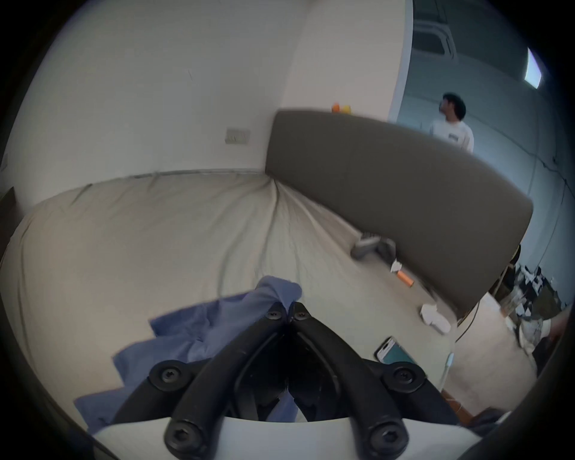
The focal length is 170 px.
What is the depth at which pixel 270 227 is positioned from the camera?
59.7cm

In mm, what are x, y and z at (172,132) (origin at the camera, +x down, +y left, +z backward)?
(-589, 692, -755)

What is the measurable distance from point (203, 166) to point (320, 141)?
0.764 m

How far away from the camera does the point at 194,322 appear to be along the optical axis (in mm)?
246

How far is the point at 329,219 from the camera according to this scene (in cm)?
76.0

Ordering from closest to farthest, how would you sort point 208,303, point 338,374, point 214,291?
point 338,374 < point 208,303 < point 214,291

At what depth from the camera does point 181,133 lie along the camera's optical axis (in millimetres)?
797

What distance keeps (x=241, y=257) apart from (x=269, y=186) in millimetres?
619

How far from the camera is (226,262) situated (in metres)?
0.412

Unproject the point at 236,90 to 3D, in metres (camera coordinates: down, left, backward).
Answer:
(-0.901, 0.329, -0.821)

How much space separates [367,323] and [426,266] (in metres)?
0.346

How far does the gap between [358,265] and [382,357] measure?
0.305m

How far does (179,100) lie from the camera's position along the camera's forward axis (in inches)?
26.12

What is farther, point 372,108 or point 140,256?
point 372,108

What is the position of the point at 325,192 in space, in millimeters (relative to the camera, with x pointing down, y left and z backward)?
(-192, -184, -818)

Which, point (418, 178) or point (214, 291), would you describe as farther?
point (418, 178)

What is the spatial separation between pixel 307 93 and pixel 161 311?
123.1 centimetres

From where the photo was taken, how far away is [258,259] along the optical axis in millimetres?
453

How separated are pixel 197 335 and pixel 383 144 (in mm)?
787

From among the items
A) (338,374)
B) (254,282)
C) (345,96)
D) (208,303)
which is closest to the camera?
(338,374)

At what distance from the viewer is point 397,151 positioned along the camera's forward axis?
494 millimetres

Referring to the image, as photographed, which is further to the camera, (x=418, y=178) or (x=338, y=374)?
(x=418, y=178)

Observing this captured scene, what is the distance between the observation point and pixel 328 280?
440mm
